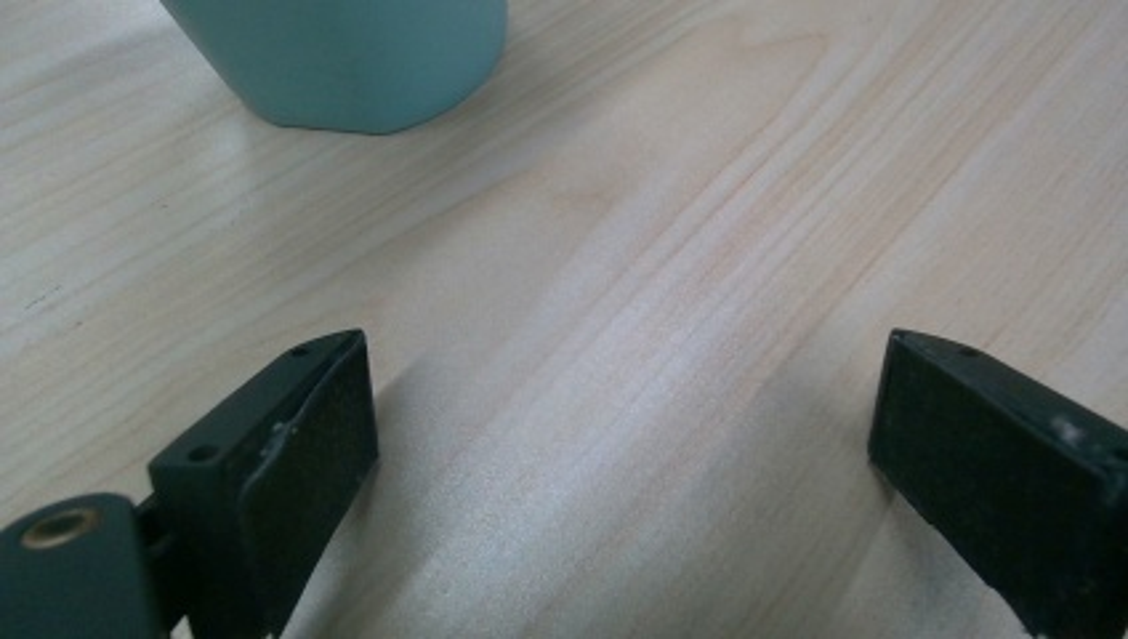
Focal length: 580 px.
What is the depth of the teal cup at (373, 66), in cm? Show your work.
Actual span ~ 6.2 cm
Edges: (214, 66), (493, 66)
Apparent span = 493 - 214 = 279 px
Distance = focal length * actual span / apparent span = 580 * 6.2 / 279 = 12.9 cm
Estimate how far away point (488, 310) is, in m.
0.116
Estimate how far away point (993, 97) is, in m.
0.143
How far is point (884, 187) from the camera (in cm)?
13.0
